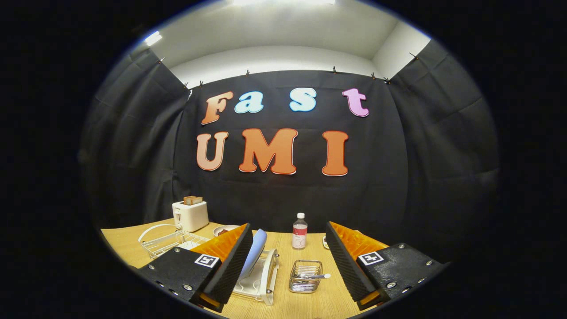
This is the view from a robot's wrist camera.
Camera distance of the wooden table at (283, 248)? I need it in centimetres. Tell me briefly.
=> About 49.0 cm from the camera.
From the camera, how far is point (391, 155)? I need it in centimetres. Tell me briefly.
=> Approximately 71.6 cm.
Give the depth of the white toaster at (190, 214) relative to the camera. I need it in centimetres. Answer in a sentence.
=> The white toaster at (190, 214) sits about 51.8 cm away.
What's the camera depth reading for point (298, 224)? I need it in centimetres. Answer in a sentence.
=> It's 49.2 cm away.
How far apart are the wooden table at (283, 248) and point (298, 224) in real space, point to point? I need it in centimetres. Tell me briefly.
=> roughly 14.3 cm
